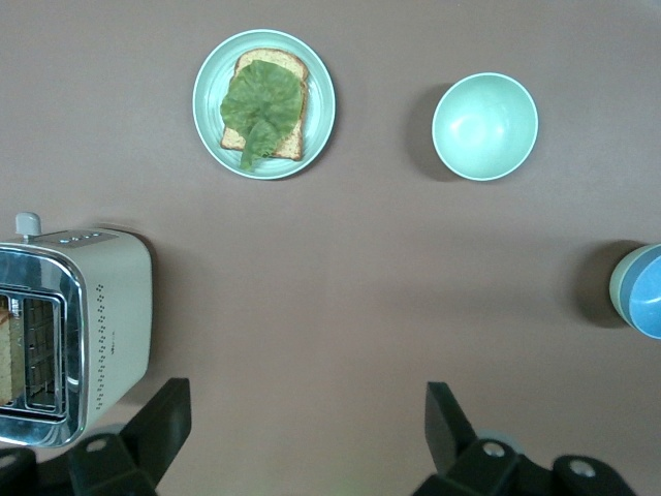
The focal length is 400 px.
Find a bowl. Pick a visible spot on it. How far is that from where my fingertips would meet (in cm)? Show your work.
Where the fingertips would meet: at (308, 403), depth ≈ 16.4 cm
Bowl: at (485, 123), depth ≈ 55.5 cm
Ahead = object depth − fingertip depth = 55.5 − 16.4 = 39.1 cm
Right of the fingertips ≈ 22.2 cm
Down from the fingertips ≈ -24.2 cm
Total distance = √(ahead² + right² + down²) = √(39.1² + 22.2² + (-24.2)²) = 51.1 cm
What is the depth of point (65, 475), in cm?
10.0
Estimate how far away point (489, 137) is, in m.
0.56
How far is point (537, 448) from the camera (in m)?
0.65
